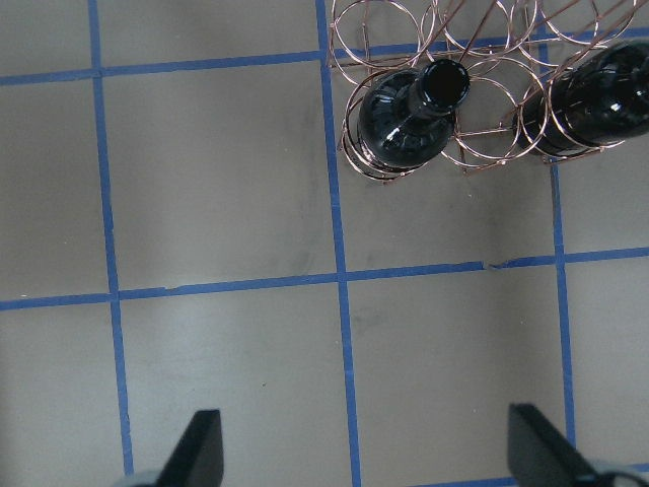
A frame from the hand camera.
Please report the distance between the lens and the spot at column 452, row 39.
[A] 11 cm [B] 49 cm [C] 23 cm [D] 102 cm
B
Tell me how far into the scene the spot at column 309, row 234 sits, measured from the camera.
[A] 27 cm [B] 176 cm [C] 94 cm [D] 50 cm
D
What depth would a depth sensor at the camera report for the spot at column 346, row 374?
[A] 51 cm [B] 33 cm
A
Could you estimate how far the spot at column 178, row 320 is from the camera?
[A] 28 cm [B] 50 cm
B
